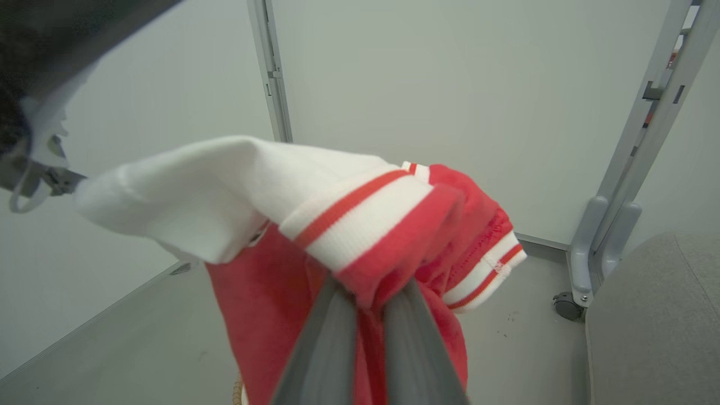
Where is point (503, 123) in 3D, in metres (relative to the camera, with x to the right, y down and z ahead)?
(0.356, -0.194, 0.676)

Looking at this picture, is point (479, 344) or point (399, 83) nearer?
point (479, 344)

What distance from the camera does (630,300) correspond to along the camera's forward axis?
0.374 meters

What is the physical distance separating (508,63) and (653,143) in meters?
0.343

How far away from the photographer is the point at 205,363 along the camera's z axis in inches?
22.72

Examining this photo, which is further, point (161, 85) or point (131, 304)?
point (131, 304)

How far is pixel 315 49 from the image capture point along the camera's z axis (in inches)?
32.35

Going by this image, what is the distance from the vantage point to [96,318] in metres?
0.666

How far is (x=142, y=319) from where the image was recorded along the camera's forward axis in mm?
674

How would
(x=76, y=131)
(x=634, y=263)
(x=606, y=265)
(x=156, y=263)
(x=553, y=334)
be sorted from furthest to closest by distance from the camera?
(x=156, y=263)
(x=606, y=265)
(x=553, y=334)
(x=76, y=131)
(x=634, y=263)

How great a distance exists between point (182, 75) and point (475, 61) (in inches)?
27.11

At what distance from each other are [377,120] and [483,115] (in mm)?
294

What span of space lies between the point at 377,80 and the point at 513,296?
67.7 cm

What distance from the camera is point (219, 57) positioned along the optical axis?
0.697 meters

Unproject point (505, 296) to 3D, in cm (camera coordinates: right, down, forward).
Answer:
(36.9, 23.6, 68.7)

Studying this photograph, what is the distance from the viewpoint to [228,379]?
545 mm

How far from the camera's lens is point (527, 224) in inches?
29.83

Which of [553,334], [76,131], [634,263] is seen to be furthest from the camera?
[553,334]

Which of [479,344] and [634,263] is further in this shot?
[479,344]

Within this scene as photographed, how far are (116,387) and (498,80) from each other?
1.055m

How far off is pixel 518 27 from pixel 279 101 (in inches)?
28.34

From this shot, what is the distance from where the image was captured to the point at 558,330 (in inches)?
23.61

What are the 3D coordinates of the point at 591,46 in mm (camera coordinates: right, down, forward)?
(469, -314, 534)
